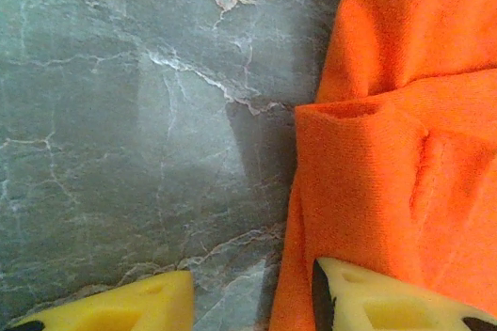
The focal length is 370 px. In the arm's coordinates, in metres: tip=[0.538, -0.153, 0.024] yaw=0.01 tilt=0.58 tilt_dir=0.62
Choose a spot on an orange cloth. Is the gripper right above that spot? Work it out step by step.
Orange cloth: pixel (424, 182)
Spot straight below the gripper: (239, 266)
Offset right in the picture ≈ 0.055 m
Offset up in the picture ≈ 0.018 m
Picture right, in the arm's axes = (cos(yaw), sin(yaw)) = (cos(0.01), sin(0.01)) = (1.000, 0.010)
Picture up, in the arm's axes = (-sin(yaw), cos(yaw)) = (-0.010, 1.000)
Move = offset right × picture right + offset up × picture up = 0.055 × (1.000, 0.010) + 0.018 × (-0.010, 1.000) = (0.055, 0.019) m
Goal = tip + move = (0.538, -0.153) + (0.055, 0.019) = (0.593, -0.134) m
Distance to move = √(0.055² + 0.019²) = 0.058 m
Lined up (within 0.02 m)? 0.058 ≥ 0.02, so no
